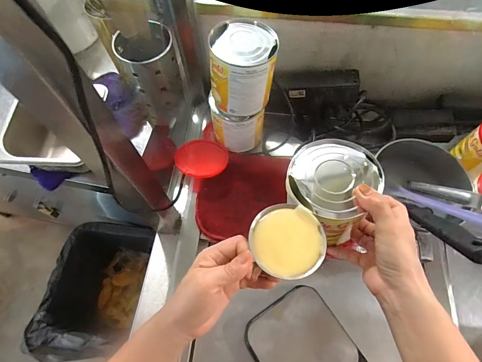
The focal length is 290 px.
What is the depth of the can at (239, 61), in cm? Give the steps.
Edges: (242, 19), (242, 116)
Physical size ≈ 15.0 cm
Size in the image = 116 − 19 = 97 px
Distance from the camera = focal length × physical size ÷ size in the image = 290 × 15.0 ÷ 97 = 44.8 cm
